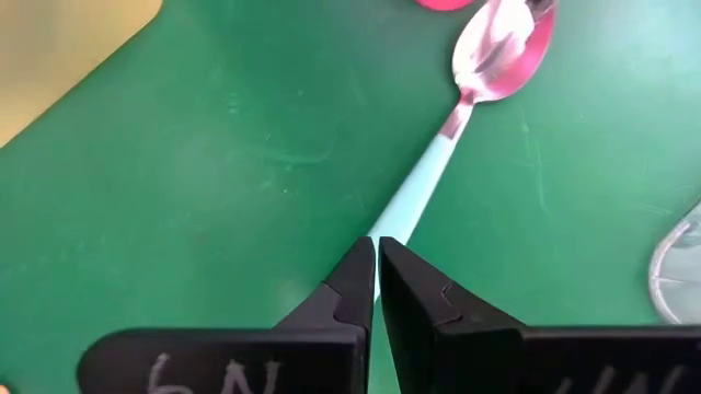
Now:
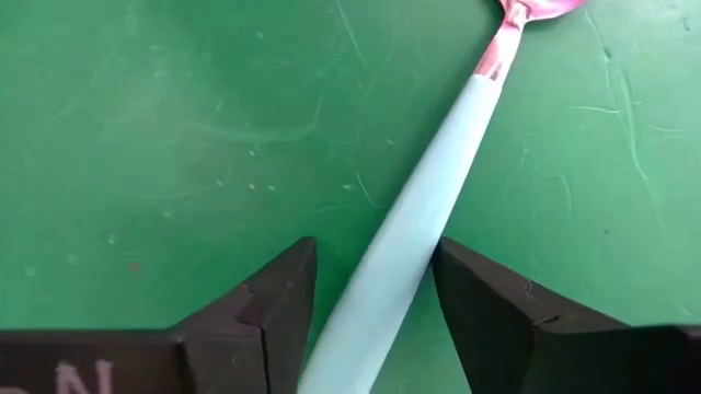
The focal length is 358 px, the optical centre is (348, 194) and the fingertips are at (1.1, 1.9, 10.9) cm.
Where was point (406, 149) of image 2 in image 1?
[390, 175]
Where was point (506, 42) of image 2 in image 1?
[462, 113]
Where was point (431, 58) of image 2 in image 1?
[411, 118]
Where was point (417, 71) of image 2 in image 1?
[402, 125]
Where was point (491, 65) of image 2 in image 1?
[450, 128]
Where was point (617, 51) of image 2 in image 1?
[535, 126]
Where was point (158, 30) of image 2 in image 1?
[233, 82]
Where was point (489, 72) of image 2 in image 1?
[448, 133]
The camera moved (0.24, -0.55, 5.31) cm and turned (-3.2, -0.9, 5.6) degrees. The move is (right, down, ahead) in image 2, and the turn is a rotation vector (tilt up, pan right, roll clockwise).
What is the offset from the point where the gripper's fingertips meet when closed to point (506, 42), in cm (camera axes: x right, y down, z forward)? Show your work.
In image 1: (462, 113)
Lens distortion: small
Corrected for the turn = (462, 113) rotated by (3.2, 0.9, -5.6) degrees = (460, 80)
Disparity in x = 460 - 506 = -46 px
Pixels from centre = 460 - 348 = 112 px
Depth = (focal length * move right - pixels from centre * move ahead) / disparity = (358 * 0.24 - 112 * 5.31) / (-46) = (85.92 - 594.72) / (-46) = -508.8 / (-46) = 11.1 cm
Right of the camera = (x - centre x) * depth / focal length = (506 - 348) * 11.1 / 358 = 4.9 cm
Down from the camera = (y - centre y) * depth / focal length = (42 - 194) * 11.1 / 358 = -4.7 cm
From the fingertips = (right, down, depth) - fingertips = (4.9, -4.7, 11.1) - (1.1, 1.9, 10.9) = (3.8, -6.6, 0.2) cm
Would closing now pinch that exact spot? no
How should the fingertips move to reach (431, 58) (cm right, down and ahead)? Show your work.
In image 1: (411, 118)
Lens distortion: small
Corrected for the turn = (411, 118) rotated by (3.2, 0.9, -5.6) degrees = (409, 90)
Disparity in y = 90 - 58 = 32 px
Pixels from centre = 90 - 194 = -104 px
Depth = (focal length * move down - pixels from centre * move ahead) / disparity = (358 * (-0.55) - (-104) * 5.31) / 32 = (-196.9 - (-552.24)) / 32 = 355.34 / 32 = 11.1 cm
Right of the camera = (x - centre x) * depth / focal length = (431 - 348) * 11.1 / 358 = 2.6 cm
Down from the camera = (y - centre y) * depth / focal length = (58 - 194) * 11.1 / 358 = -4.2 cm
From the fingertips = (right, down, depth) - fingertips = (2.6, -4.2, 11.1) - (1.1, 1.9, 10.9) = (1.5, -6.1, 0.2) cm
Would closing now pinch that exact spot? no
